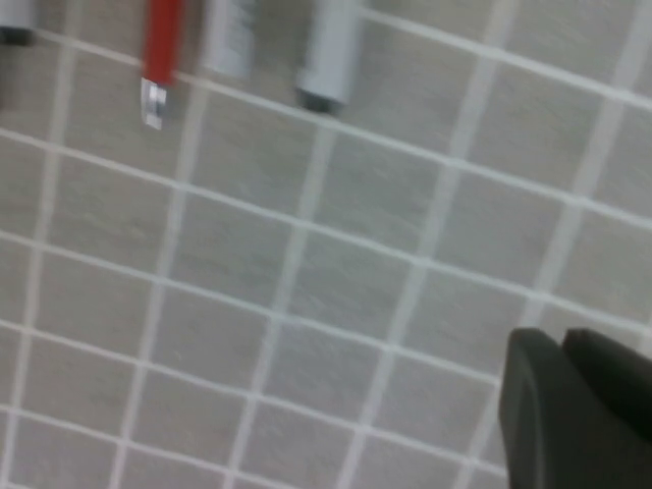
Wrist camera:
[INFO] pixel (422, 179) distance from viewpoint (meters): 0.239
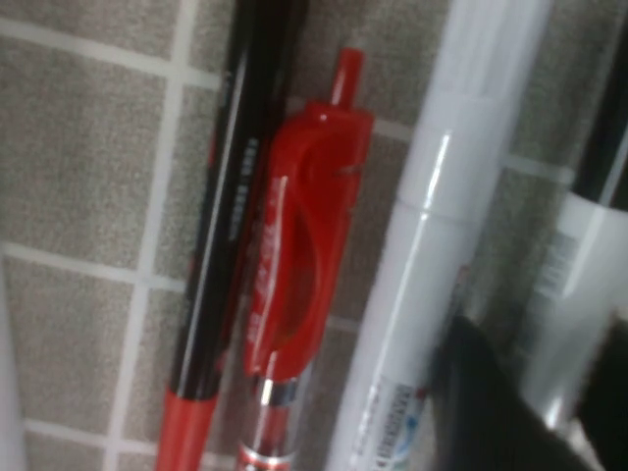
[INFO] pixel (265, 145) distance from viewpoint (meters): 0.098
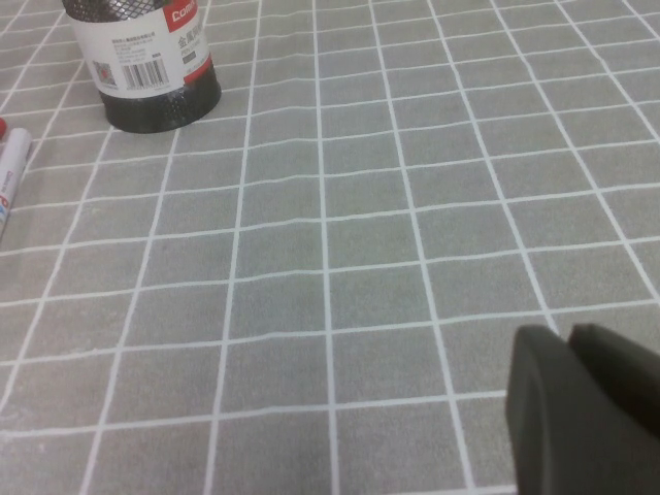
[INFO] pixel (550, 183) distance from viewpoint (meters): 0.338
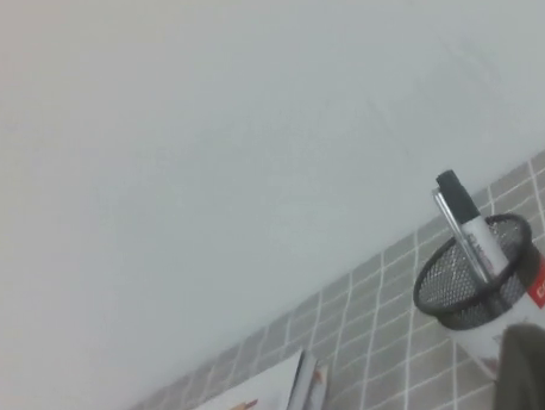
[INFO] pixel (352, 210) distance from viewpoint (meters): 0.846
